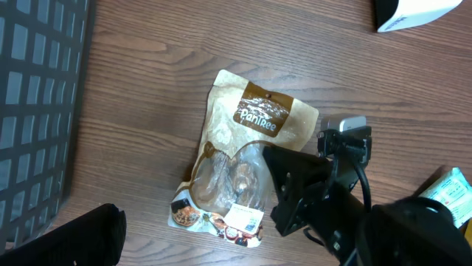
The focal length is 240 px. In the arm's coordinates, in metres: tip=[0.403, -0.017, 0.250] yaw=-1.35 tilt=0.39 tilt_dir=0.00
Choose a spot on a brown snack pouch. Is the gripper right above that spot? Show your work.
Brown snack pouch: pixel (256, 118)
Going straight down, the gripper lands at: (221, 144)
Gap right in the image ≈ 0.050 m
Gap up in the image ≈ 0.036 m
Image right, in the arm's axes = (cos(yaw), sin(yaw)) = (cos(-1.35), sin(-1.35)) = (0.219, -0.976)
Image up, in the arm's axes = (-sin(yaw), cos(yaw)) = (0.976, 0.219)
Move = gap right × image right + gap up × image up = 0.050 × (0.219, -0.976) + 0.036 × (0.976, 0.219) = (0.046, -0.041) m
Target = tip + move = (0.403, -0.017) + (0.046, -0.041) = (0.449, -0.058) m
Distance to move = √(0.046² + (-0.041)²) = 0.062 m
Lined up (within 0.02 m)? 0.062 ≥ 0.02, so no
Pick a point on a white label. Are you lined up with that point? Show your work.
White label: pixel (243, 218)
Going straight down, the gripper lands at: (221, 144)
Gap right in the image ≈ 0.032 m
Gap up in the image ≈ -0.100 m
Image right, in the arm's axes = (cos(yaw), sin(yaw)) = (cos(-1.35), sin(-1.35)) = (0.219, -0.976)
Image up, in the arm's axes = (-sin(yaw), cos(yaw)) = (0.976, 0.219)
Move = gap right × image right + gap up × image up = 0.032 × (0.219, -0.976) + (-0.100) × (0.976, 0.219) = (-0.091, -0.053) m
Target = tip + move = (0.403, -0.017) + (-0.091, -0.053) = (0.312, -0.070) m
Distance to move = √((-0.091)² + (-0.053)²) = 0.105 m
Lined up (within 0.02 m)? 0.105 ≥ 0.02, so no
